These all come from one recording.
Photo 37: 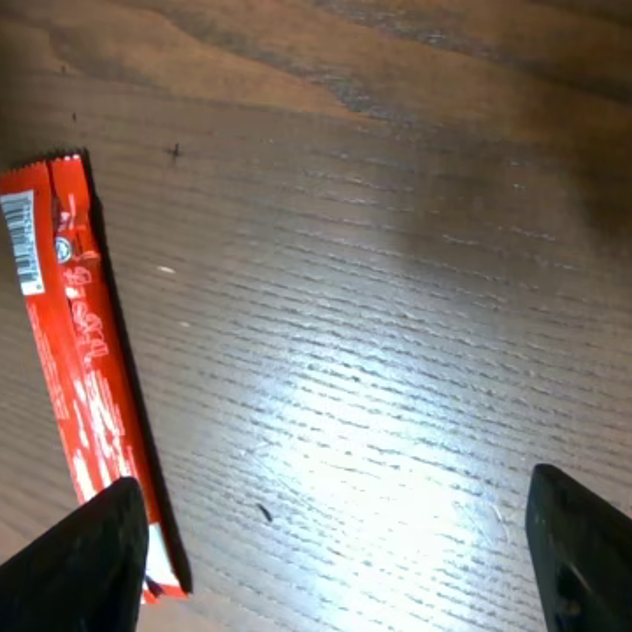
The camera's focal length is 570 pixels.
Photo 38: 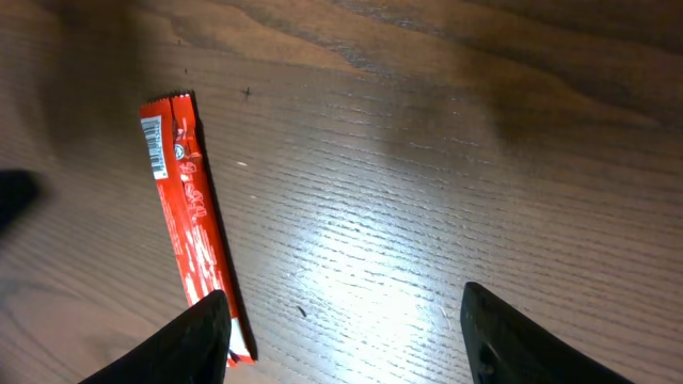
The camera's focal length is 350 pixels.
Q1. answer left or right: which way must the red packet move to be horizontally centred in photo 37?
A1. Right.

